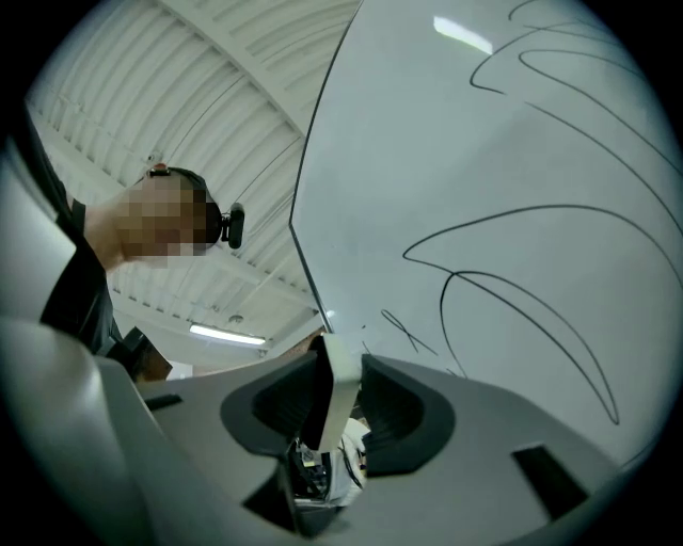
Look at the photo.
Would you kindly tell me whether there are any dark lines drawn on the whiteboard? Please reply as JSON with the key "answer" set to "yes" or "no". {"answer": "yes"}
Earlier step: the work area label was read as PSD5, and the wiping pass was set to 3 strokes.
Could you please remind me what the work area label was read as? It was PSD5.
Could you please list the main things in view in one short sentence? A gripper holding a pale block, a whiteboard with dark scribbles, a person with a blurred face, and a ceiling with a light are in view.
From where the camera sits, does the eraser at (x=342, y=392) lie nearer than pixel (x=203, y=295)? yes
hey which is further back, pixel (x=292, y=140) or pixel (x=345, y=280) Pixel (x=292, y=140) sits farther back.
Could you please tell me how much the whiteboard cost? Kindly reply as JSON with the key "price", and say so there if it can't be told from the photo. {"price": "can't tell from the photo"}
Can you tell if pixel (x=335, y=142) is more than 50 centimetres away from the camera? no
